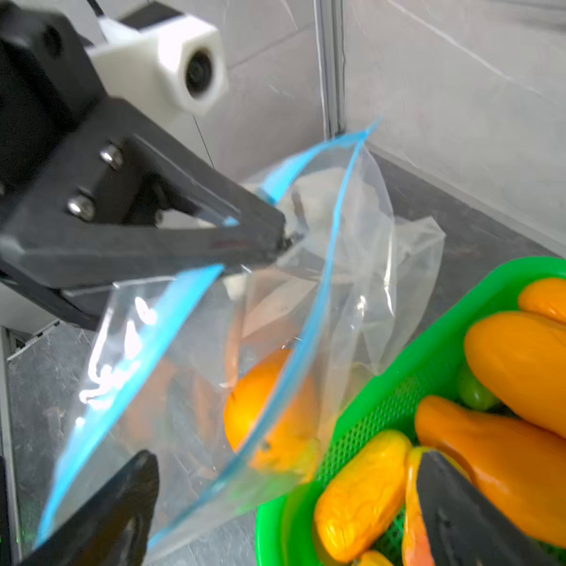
Say how far the tool tip is from the green basket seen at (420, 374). Report lengths in m. A rough figure will do. 0.23 m
To get the tool pointing straight at the orange mango seen at (561, 496), which way do I go and by how much (m)? A rough figure will do. 0.20 m to the right, 0.14 m down
